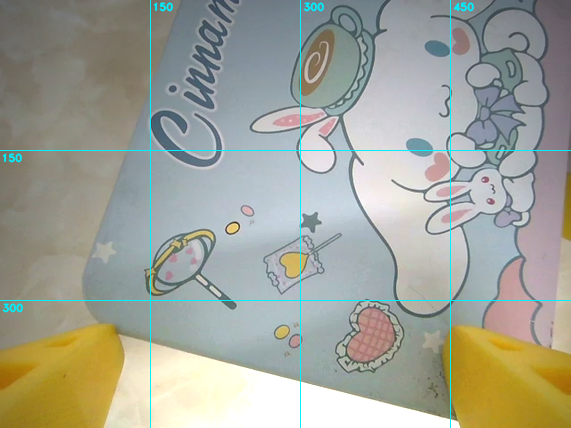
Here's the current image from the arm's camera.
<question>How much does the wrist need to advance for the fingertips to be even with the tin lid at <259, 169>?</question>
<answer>Approximately 2.4 centimeters.</answer>
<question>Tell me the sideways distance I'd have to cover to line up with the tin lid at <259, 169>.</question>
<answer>Left by 0.7 centimeters.</answer>
